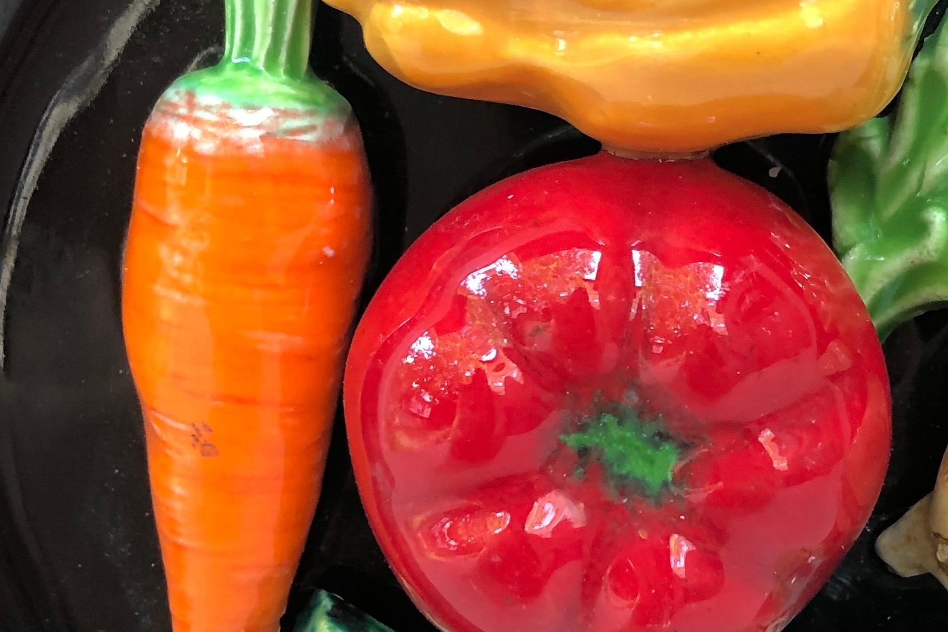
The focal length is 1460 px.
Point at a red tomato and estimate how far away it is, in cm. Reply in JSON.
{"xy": [617, 421], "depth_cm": 16.8}
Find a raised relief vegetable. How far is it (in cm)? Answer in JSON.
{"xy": [240, 285], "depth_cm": 18.2}
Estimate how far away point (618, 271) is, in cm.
16.4
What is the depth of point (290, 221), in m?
0.18
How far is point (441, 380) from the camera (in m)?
0.16
